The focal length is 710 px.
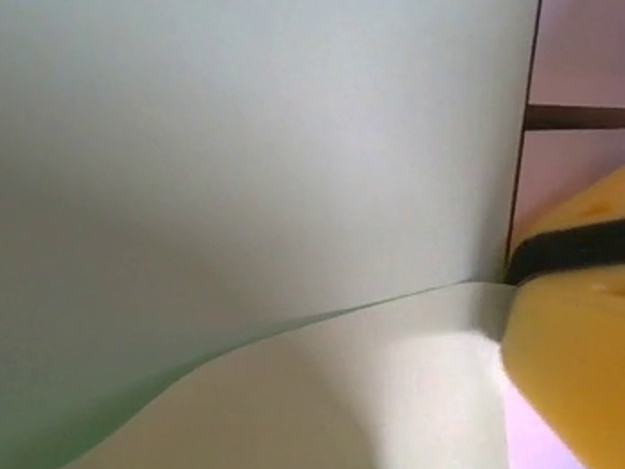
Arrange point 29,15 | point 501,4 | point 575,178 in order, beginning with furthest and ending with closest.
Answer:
point 575,178 > point 501,4 > point 29,15

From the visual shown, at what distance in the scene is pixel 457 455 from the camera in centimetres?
11.3

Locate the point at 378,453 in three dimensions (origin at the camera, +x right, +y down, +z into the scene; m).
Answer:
(0.009, 0.030, 0.096)

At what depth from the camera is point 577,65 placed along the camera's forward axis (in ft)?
0.380

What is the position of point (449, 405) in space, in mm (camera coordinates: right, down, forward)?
(21, 26, 108)

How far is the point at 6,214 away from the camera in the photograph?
0.177 ft

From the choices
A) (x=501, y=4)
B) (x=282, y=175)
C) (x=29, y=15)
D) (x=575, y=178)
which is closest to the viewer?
(x=29, y=15)

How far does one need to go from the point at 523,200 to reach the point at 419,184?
0.030 m

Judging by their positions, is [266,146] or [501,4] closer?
[266,146]

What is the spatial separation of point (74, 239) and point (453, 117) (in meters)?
0.053

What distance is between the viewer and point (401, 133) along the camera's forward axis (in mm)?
86

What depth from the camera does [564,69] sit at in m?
0.113

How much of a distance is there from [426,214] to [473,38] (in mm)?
24

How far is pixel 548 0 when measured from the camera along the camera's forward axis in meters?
0.105

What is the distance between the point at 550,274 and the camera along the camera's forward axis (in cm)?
9.8

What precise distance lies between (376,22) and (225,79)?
22mm

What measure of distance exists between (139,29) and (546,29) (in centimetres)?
7.0

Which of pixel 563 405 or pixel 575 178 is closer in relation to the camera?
pixel 563 405

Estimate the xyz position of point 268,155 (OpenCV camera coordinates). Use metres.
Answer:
(-0.004, -0.008, 0.071)

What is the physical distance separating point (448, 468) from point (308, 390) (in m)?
0.041

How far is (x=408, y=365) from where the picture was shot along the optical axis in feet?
0.319

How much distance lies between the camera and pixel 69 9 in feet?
0.178

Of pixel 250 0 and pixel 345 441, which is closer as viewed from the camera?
pixel 250 0
